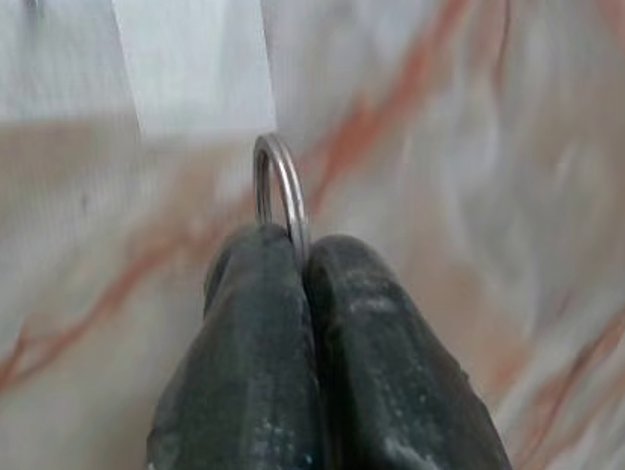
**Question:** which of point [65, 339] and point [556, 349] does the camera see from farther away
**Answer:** Point [556, 349]

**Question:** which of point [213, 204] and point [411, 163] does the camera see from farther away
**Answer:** Point [411, 163]

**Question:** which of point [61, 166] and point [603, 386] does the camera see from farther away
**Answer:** Point [603, 386]

